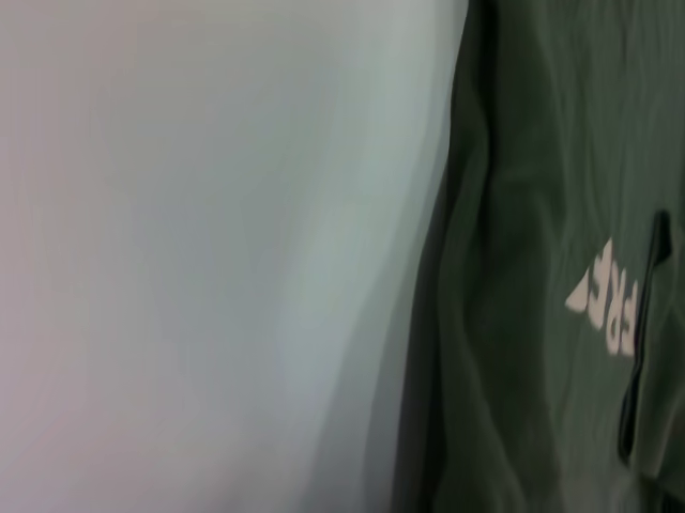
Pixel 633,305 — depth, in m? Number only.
0.395
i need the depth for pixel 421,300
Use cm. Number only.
18.3
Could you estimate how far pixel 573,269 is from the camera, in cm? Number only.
28.7
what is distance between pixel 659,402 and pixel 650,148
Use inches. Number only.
6.3
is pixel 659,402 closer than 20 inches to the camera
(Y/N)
Y
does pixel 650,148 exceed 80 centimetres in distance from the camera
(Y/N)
N
